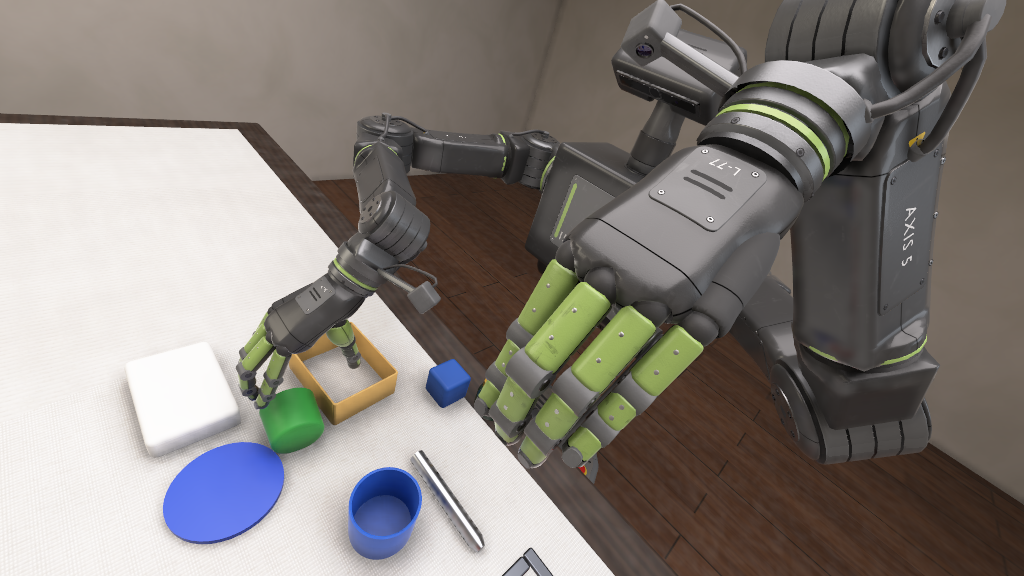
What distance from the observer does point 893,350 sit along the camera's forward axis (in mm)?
249

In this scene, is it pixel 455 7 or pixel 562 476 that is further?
pixel 455 7

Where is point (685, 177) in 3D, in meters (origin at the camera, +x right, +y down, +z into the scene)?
(0.078, -0.050, 0.178)

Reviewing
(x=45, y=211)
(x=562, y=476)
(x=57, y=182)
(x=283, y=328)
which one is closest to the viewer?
(x=283, y=328)

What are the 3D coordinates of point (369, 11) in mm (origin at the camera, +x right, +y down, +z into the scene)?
(-804, -1559, 2242)

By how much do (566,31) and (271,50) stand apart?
2.125 m

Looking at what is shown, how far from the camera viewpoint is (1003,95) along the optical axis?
1731 millimetres

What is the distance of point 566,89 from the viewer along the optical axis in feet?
10.604

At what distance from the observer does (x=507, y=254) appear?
253.2 centimetres

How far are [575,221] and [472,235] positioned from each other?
190.9cm

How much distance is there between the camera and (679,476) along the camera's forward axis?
1544 millimetres

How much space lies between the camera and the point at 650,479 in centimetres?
149.7

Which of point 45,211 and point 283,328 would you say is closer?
point 283,328

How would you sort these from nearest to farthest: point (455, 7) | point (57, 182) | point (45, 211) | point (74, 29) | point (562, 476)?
1. point (562, 476)
2. point (45, 211)
3. point (57, 182)
4. point (74, 29)
5. point (455, 7)

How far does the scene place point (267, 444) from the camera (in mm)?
498

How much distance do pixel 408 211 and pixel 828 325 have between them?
39.1cm

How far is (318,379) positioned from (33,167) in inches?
31.14

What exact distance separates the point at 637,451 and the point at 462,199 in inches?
83.53

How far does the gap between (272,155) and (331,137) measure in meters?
1.572

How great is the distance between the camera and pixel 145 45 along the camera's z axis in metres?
1.742

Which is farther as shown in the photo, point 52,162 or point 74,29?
point 74,29

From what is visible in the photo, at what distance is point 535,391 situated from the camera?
0.539 ft

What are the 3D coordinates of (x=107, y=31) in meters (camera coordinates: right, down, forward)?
(-1.676, -1.063, 1.647)
